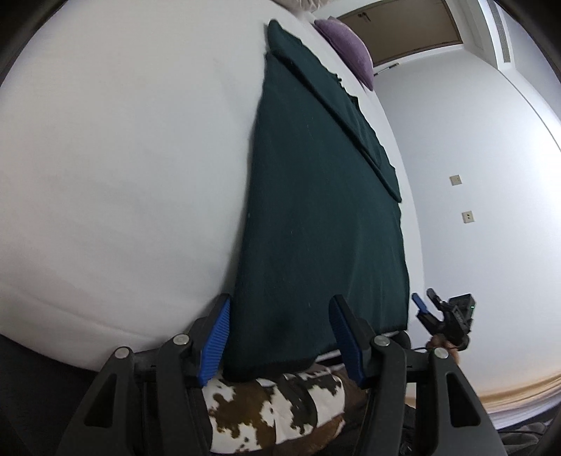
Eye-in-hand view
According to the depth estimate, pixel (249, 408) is 17 cm from the camera.
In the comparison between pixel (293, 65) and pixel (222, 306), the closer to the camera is pixel (222, 306).
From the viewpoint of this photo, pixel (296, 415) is 20 cm away.
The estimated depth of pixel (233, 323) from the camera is 11 cm.
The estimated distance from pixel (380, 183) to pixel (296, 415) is 45 cm.
